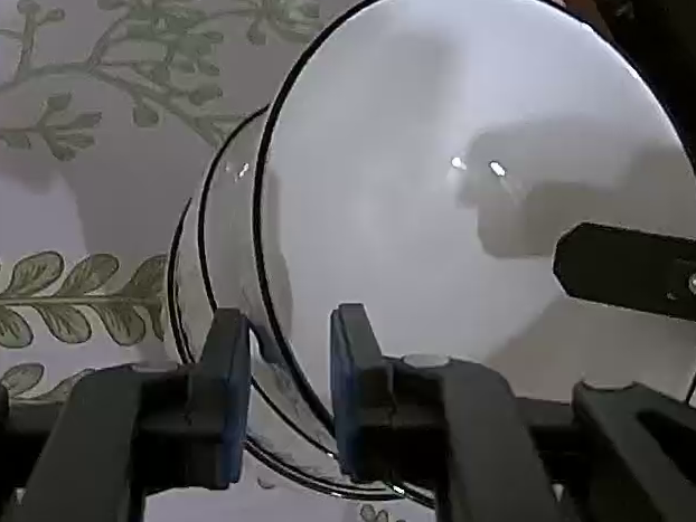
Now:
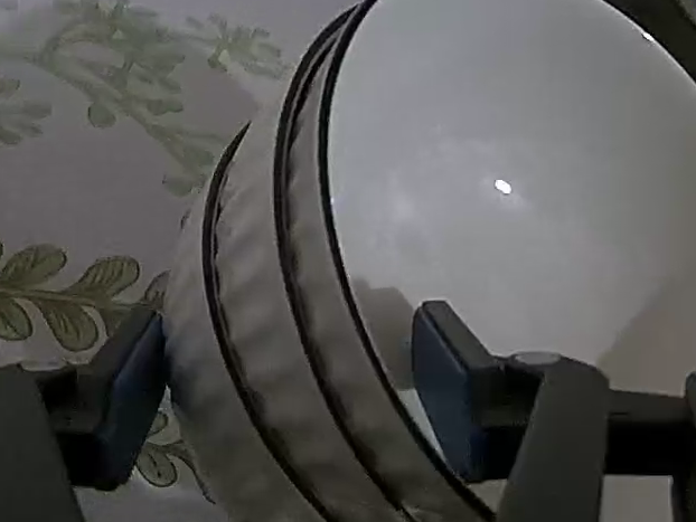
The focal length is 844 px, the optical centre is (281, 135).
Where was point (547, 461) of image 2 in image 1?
on the gripper
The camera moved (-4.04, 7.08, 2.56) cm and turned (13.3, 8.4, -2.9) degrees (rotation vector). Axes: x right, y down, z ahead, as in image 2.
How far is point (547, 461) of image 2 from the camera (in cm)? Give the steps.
In image 1: it moves with the camera, so can't triangulate
Estimated depth: about 7.7 cm
